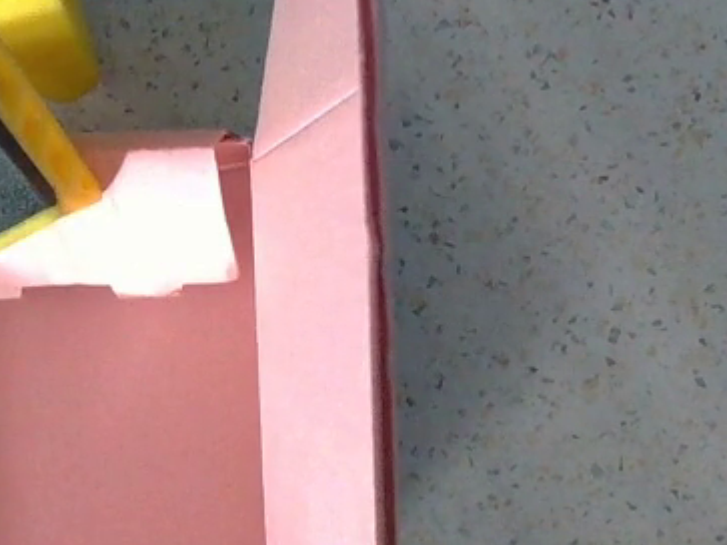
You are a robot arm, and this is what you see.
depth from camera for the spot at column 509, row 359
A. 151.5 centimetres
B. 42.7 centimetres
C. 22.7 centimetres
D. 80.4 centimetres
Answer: C. 22.7 centimetres
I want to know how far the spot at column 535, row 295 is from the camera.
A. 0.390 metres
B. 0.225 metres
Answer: B. 0.225 metres
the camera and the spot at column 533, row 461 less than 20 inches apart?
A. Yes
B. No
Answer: A. Yes
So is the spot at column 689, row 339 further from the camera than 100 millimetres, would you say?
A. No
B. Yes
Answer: B. Yes
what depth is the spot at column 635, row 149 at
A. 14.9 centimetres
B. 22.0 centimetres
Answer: B. 22.0 centimetres
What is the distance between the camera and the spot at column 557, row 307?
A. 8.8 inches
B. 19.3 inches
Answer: A. 8.8 inches
